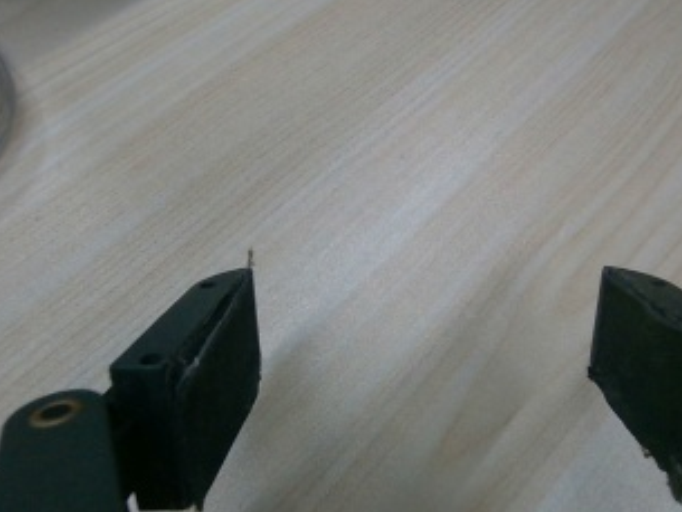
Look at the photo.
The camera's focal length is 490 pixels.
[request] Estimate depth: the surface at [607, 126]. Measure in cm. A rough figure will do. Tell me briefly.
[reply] The surface at [607, 126] sits about 15 cm away.
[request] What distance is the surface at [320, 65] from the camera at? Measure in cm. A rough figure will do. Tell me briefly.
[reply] The camera is 16 cm from the surface at [320, 65].
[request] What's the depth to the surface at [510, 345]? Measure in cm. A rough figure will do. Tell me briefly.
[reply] About 12 cm.
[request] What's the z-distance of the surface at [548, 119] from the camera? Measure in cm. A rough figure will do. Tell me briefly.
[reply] It's 15 cm away.
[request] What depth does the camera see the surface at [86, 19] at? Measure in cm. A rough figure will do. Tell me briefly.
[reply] Maybe 17 cm.
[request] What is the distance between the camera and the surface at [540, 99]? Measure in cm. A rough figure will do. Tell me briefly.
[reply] Roughly 15 cm from the viewpoint.
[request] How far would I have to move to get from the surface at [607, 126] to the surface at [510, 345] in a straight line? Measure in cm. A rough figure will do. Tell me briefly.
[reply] ~8 cm
